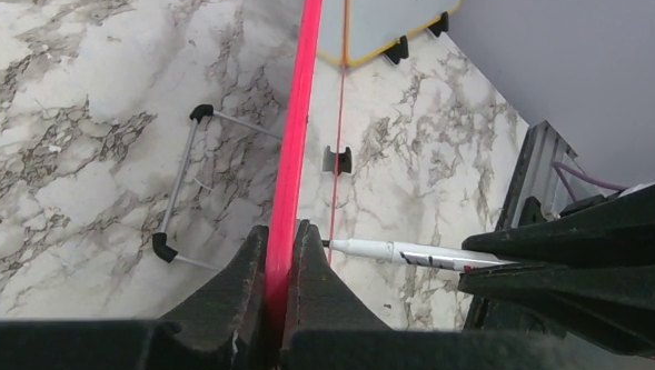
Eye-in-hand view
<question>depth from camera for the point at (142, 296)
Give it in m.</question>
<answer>about 0.347 m</answer>
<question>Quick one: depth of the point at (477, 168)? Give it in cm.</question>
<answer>about 69.5 cm</answer>
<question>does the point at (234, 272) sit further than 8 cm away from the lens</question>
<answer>yes</answer>
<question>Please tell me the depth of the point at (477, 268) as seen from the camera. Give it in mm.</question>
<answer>about 222 mm</answer>
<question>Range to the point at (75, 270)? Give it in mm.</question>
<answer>about 326 mm</answer>
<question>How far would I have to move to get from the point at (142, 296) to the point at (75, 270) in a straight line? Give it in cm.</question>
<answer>about 5.0 cm</answer>
